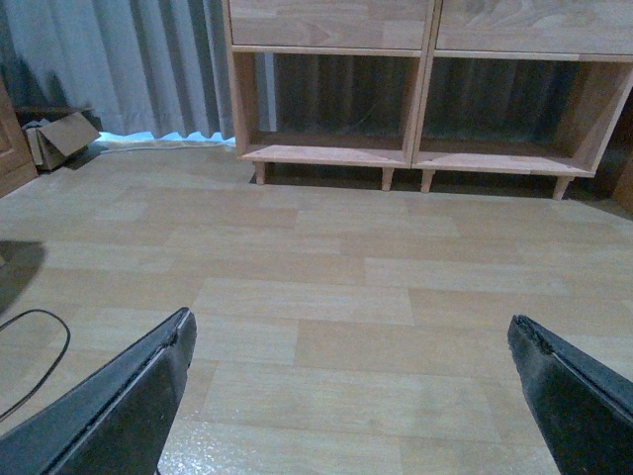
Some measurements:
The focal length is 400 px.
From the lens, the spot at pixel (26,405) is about 65.0 centimeters away.
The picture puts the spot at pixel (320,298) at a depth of 90.5 centimeters.
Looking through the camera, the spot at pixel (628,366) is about 74.0 centimeters away.
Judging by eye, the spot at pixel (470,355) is 77.1 centimeters from the camera.
